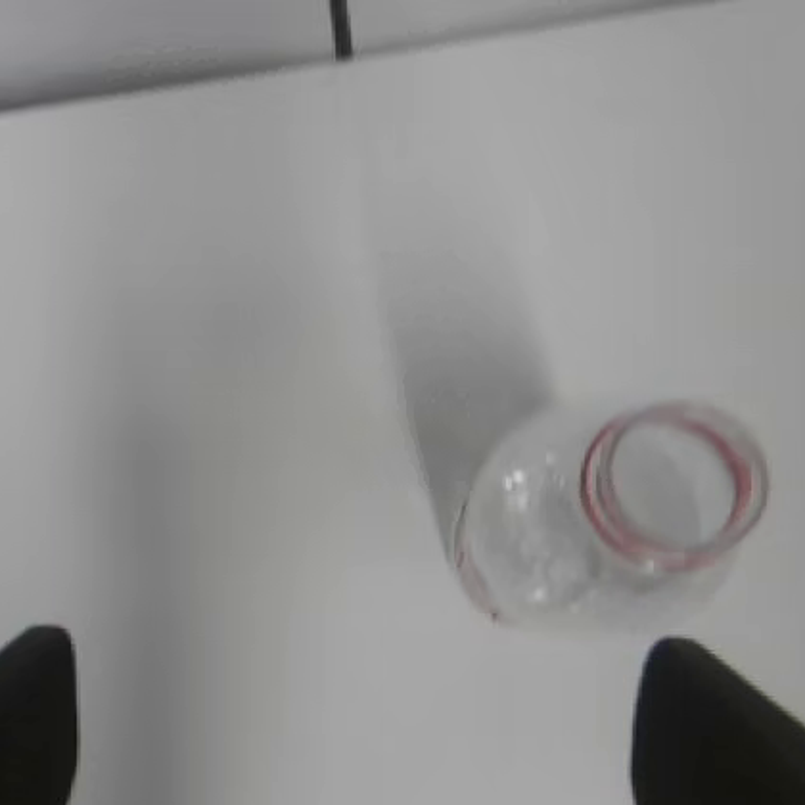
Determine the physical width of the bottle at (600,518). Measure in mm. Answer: Approx. 119 millimetres.
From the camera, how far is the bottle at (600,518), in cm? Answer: Approx. 38.3 centimetres.
